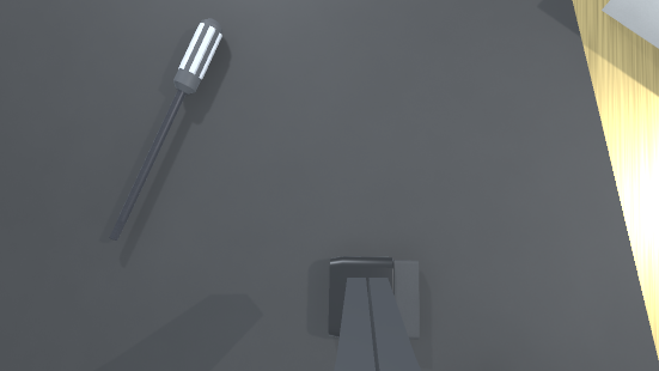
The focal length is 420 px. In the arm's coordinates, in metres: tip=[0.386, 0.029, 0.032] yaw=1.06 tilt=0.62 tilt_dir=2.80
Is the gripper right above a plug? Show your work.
Plug: pixel (377, 267)
Spot straight below the gripper: (371, 282)
Offset right in the picture ~ 0.003 m
Offset up in the picture ~ 0.007 m
Picture right, in the arm's axes = (cos(yaw), sin(yaw)) = (cos(1.06), sin(1.06)) = (0.489, 0.872)
Picture up, in the arm's axes = (-sin(yaw), cos(yaw)) = (-0.872, 0.489)
Move = offset right * picture right + offset up * picture up = 0.003 * (0.489, 0.872) + 0.007 * (-0.872, 0.489) = (-0.005, 0.006) m
Goal = tip + move = (0.386, 0.029) + (-0.005, 0.006) = (0.381, 0.035) m
Length of the move = sqrt((-0.005)**2 + 0.006**2) = 0.008 m
Lined up (within 0.02 m)? 0.008 < 0.02, so yes
